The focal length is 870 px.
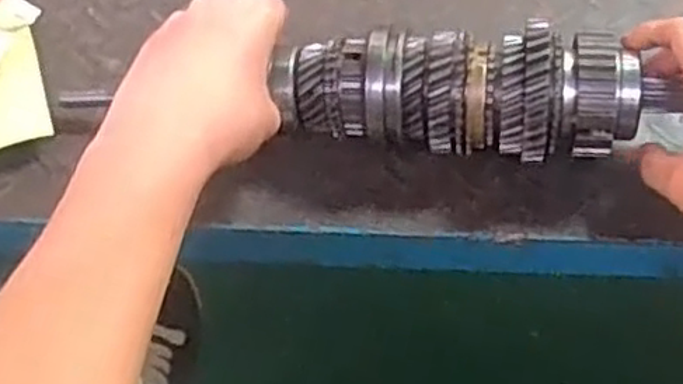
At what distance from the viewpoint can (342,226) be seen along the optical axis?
1.615 ft

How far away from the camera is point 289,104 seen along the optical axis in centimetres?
48.2

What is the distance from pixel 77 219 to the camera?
377 millimetres

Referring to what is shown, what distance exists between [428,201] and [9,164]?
0.234 metres

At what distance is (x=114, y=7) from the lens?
1.929 ft

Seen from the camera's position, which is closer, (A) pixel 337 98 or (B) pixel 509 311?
(A) pixel 337 98

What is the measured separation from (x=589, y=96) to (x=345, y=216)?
152mm

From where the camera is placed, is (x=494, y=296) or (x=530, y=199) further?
(x=494, y=296)

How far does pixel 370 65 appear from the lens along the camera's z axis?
456mm

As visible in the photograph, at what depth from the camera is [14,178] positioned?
0.518 m

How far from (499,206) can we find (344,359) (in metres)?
0.447

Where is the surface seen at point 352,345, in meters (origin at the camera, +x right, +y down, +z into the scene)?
(0.014, 0.155, 0.895)

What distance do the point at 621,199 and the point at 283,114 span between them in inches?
7.66

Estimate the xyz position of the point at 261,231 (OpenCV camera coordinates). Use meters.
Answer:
(-0.041, 0.021, 0.487)

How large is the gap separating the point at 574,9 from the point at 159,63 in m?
0.283

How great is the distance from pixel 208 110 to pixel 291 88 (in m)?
0.082

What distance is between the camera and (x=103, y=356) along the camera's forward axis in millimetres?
346

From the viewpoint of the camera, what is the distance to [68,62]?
0.564m

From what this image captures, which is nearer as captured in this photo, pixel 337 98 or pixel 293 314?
pixel 337 98

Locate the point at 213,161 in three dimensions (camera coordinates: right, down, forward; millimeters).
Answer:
(-56, -14, 406)

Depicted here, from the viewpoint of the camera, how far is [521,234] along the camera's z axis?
1.541 feet
